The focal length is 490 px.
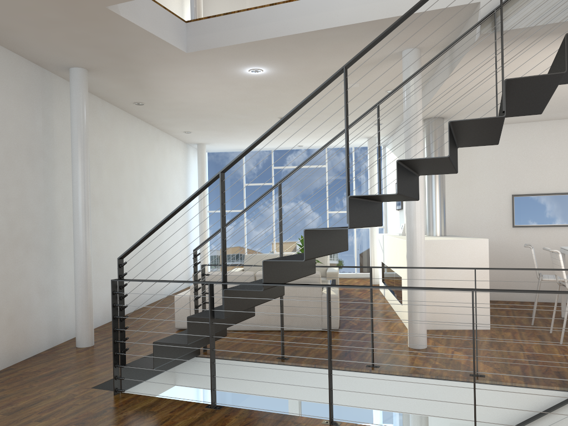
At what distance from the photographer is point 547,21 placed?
2971mm

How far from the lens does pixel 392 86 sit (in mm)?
5018

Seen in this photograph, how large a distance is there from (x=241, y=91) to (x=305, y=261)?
2.45 meters

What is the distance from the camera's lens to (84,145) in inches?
167

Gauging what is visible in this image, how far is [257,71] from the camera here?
443cm

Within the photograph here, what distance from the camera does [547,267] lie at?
5965 mm

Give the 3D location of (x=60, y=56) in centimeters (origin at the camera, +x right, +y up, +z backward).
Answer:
(-178, 136, -393)

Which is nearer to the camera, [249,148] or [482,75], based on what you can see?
[249,148]

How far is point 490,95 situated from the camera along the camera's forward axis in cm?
467

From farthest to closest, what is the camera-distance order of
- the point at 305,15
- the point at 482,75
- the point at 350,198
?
the point at 482,75 → the point at 305,15 → the point at 350,198

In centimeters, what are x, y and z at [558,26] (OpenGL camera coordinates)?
(168, 122, -302)

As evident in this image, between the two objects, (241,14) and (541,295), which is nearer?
(241,14)

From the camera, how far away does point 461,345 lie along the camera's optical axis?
4023mm

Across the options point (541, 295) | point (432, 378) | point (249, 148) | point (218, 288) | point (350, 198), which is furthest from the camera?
point (541, 295)

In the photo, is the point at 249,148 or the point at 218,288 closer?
the point at 249,148

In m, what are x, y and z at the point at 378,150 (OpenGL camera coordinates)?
(0.64, 0.51, -3.31)

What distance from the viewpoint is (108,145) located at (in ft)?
17.8

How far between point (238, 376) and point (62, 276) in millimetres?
1911

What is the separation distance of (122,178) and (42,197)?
5.33ft

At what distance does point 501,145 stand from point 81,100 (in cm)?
485

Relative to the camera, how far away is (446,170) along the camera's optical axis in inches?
117

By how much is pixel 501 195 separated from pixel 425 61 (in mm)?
2611

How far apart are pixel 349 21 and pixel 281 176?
230 inches
